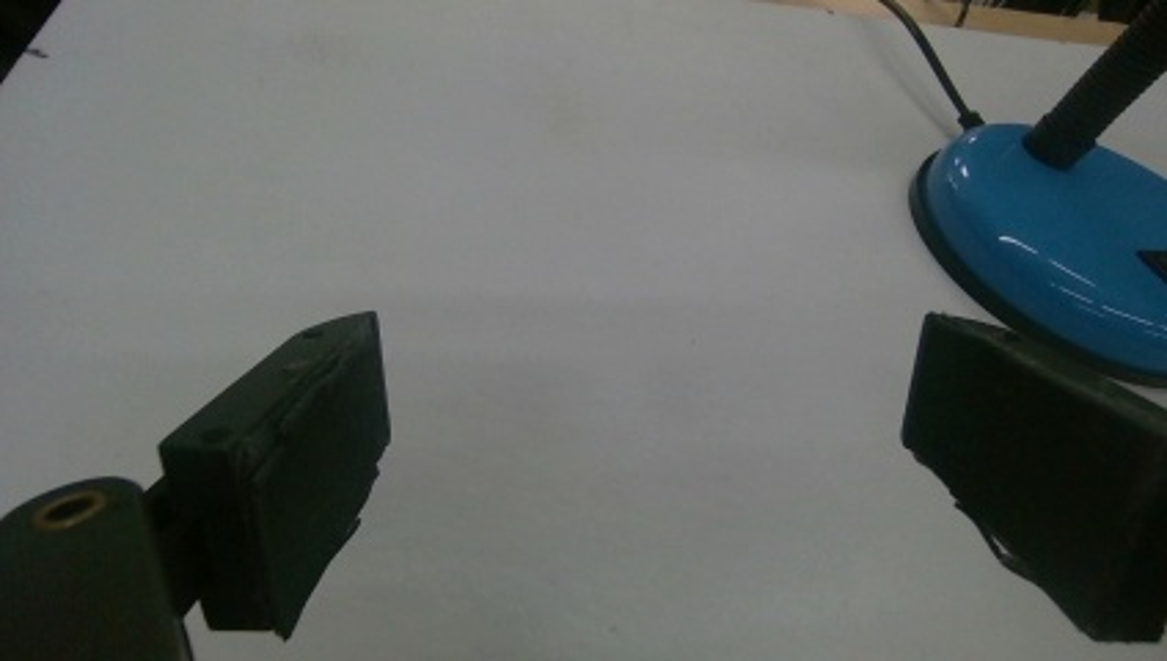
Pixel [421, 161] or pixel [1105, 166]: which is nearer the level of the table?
Pixel [421, 161]

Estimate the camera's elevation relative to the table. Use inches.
5.8 inches

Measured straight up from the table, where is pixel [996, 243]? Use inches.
0.7 inches

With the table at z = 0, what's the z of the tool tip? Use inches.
2.3 inches

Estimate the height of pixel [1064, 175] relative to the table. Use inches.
1.0 inches

